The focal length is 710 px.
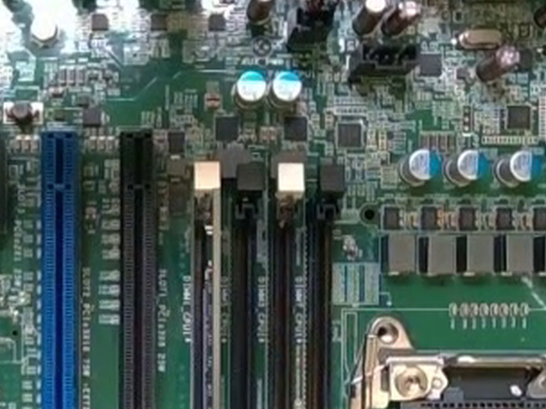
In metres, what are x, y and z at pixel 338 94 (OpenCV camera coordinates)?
(0.017, -0.030, 0.204)

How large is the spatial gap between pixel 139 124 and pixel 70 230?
36mm

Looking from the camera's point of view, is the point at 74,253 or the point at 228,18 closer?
the point at 74,253

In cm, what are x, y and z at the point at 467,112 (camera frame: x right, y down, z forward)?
(5.2, -2.4, 20.8)

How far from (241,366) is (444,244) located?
0.207 feet

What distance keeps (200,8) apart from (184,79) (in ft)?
0.067

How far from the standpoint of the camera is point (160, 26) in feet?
0.653

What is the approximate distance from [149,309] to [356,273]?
5.7 cm

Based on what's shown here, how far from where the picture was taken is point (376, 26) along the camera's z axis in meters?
0.203

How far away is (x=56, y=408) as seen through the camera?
175mm

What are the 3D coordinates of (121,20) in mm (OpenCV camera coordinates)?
(-42, -50, 198)

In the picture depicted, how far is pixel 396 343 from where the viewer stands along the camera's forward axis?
197 mm

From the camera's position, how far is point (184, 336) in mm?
189

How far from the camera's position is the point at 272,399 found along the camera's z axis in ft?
0.621

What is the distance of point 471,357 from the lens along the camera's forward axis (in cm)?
19.6

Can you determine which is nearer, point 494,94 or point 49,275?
point 49,275

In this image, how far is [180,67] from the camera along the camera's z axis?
7.81 inches

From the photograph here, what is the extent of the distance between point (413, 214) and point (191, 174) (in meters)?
0.062

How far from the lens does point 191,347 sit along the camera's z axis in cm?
18.9

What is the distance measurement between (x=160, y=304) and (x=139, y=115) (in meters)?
0.052
